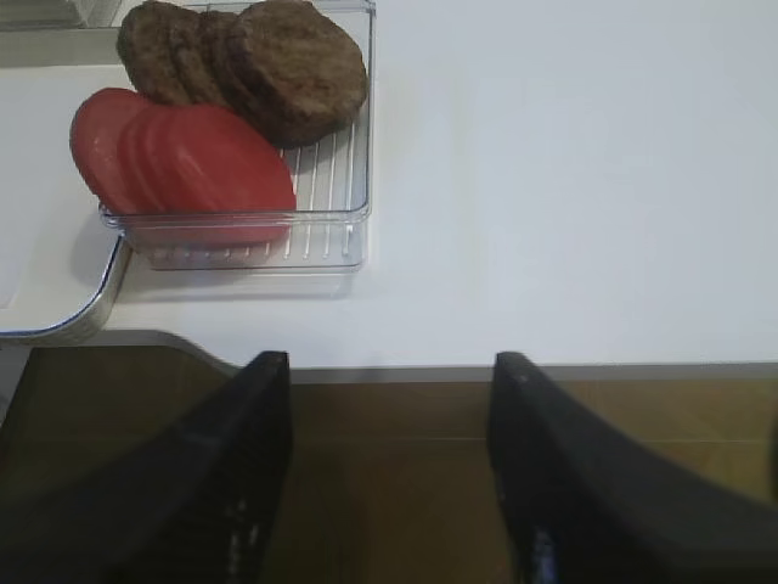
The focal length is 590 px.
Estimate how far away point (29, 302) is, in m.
0.317
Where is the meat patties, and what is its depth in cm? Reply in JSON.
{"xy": [299, 72], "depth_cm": 35.7}
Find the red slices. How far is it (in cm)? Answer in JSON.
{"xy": [207, 164], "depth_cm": 29.7}
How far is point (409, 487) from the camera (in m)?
1.032
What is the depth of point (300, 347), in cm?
30.0
